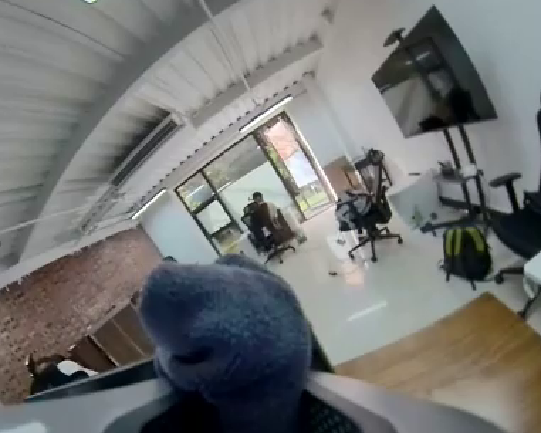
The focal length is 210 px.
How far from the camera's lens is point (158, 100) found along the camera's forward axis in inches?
91.58

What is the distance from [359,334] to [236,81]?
11.761ft

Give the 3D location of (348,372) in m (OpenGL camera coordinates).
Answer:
(0.214, -0.392, -0.445)

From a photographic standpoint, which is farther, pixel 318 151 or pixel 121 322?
pixel 318 151

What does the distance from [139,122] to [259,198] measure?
7.031 feet

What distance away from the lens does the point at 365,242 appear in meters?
2.408

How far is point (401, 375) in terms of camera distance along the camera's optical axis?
1.182 ft

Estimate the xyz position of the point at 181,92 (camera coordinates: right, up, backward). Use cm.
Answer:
(-108.1, 161.2, -252.4)

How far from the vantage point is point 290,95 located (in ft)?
12.526

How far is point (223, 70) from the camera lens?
8.688 ft

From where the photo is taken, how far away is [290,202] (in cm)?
519.4

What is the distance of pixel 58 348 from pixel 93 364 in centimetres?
107.2

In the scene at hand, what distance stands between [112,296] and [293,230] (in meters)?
3.706

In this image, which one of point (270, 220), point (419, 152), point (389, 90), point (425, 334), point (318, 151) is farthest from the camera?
point (318, 151)

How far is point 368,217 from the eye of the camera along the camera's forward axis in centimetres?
212.6

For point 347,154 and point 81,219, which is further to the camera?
point 347,154

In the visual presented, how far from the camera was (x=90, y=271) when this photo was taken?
10.288 feet

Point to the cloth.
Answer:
(229, 340)
